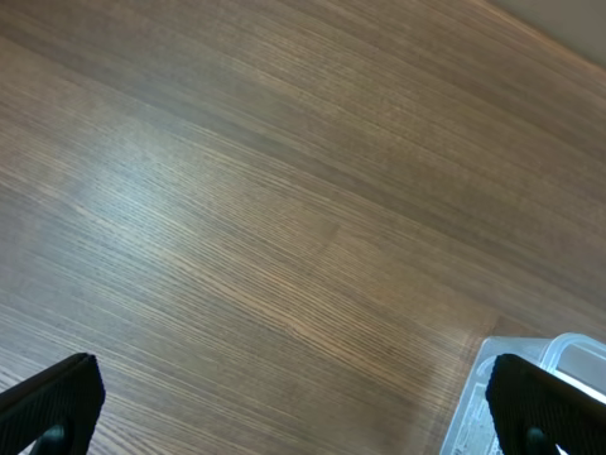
Can you see whether the spot at pixel (44, 190) or the spot at pixel (489, 177) is farther from the camera?
A. the spot at pixel (44, 190)
B. the spot at pixel (489, 177)
B
Can you see whether the spot at pixel (326, 37) or the spot at pixel (392, 425) is farther from the camera?
A. the spot at pixel (326, 37)
B. the spot at pixel (392, 425)
A
Give me the range from the camera to the spot at pixel (256, 426).
A. 58.1 cm
B. 32.2 cm
B
